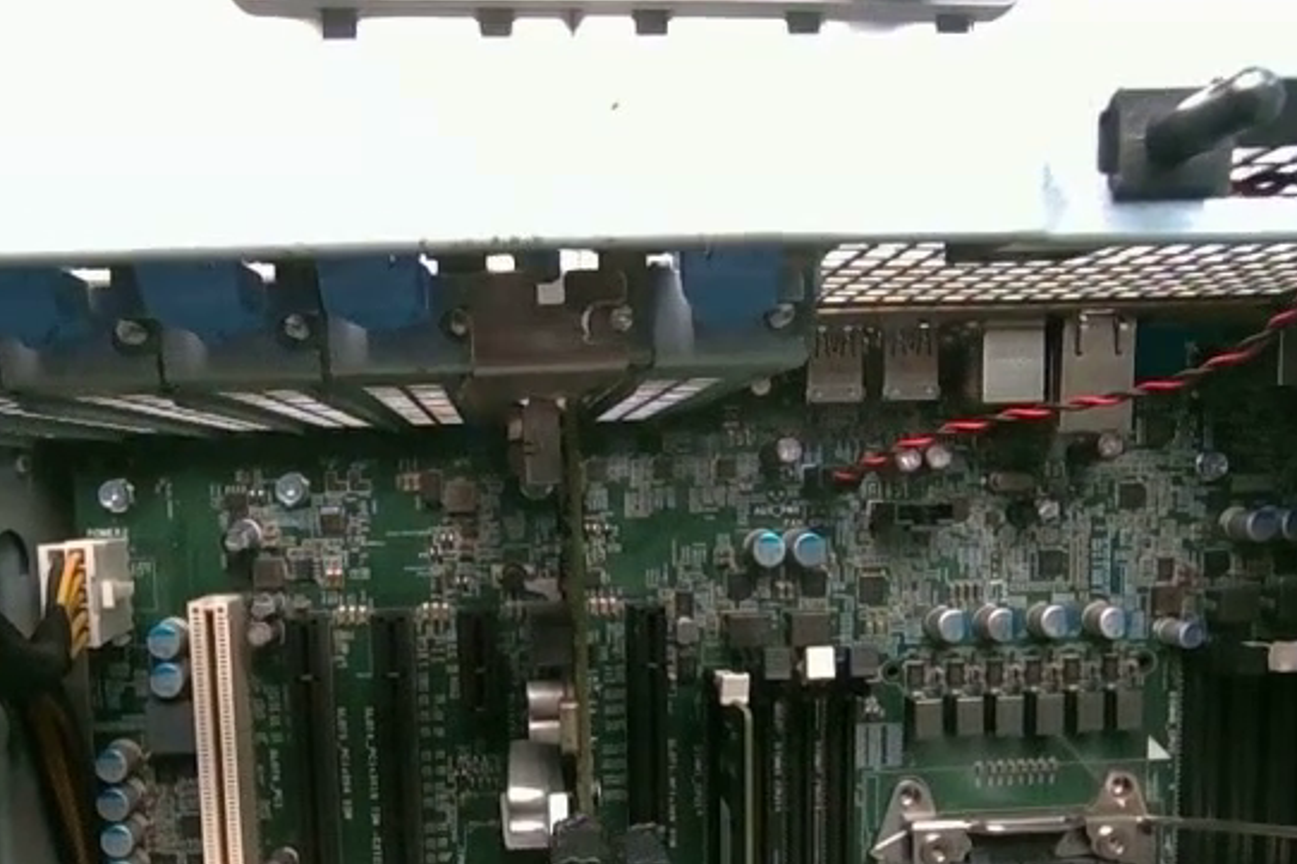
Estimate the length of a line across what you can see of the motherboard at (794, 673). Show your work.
Real size: about 27.5 cm
Edges: (92, 657), (1183, 683)
Size in the image = sqrt((1183 - 92)^2 + (683 - 657)^2) = 1091 px
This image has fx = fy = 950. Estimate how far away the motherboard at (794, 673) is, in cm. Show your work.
Distance = focal length * real size / size in the image = 950 * 27.5 / 1091 = 23.9 cm
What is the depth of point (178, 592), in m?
0.227
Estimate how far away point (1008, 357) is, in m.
0.203
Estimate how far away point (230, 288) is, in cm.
10.5
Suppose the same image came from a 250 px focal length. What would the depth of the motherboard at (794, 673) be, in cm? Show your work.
Distance = focal length * real size / size in the image = 250 * 27.5 / 1091 = 6.3 cm
